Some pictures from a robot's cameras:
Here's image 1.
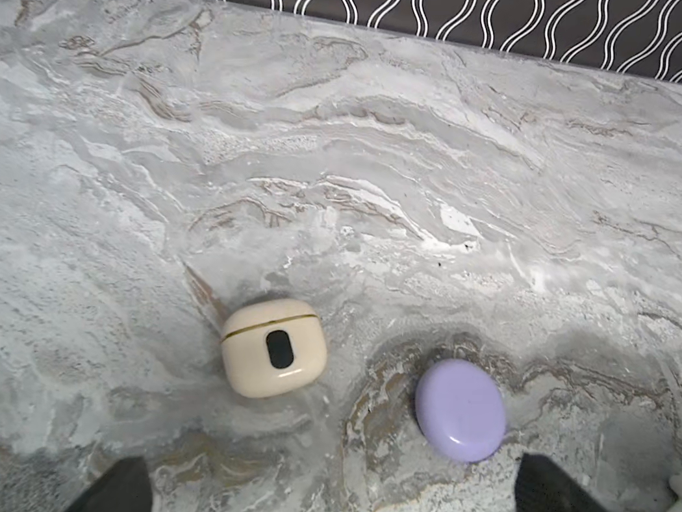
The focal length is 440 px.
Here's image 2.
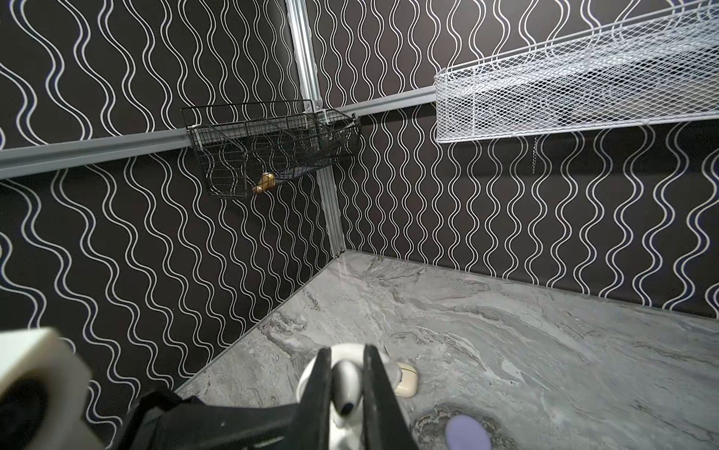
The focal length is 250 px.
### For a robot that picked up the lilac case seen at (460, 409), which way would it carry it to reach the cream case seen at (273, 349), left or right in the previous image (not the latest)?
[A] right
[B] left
[B]

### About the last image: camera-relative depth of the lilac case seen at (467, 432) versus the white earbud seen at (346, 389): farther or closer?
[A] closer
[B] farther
[B]

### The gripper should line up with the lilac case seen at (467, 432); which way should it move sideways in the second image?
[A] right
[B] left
[A]

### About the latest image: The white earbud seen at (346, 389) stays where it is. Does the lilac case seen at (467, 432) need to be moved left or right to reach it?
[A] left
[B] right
[A]

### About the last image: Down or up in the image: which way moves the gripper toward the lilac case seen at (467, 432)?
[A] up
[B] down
[B]

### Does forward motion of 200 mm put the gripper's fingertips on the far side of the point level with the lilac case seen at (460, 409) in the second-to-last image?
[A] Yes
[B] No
[A]

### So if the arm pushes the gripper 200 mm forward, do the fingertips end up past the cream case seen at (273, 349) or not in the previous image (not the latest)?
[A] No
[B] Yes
[B]

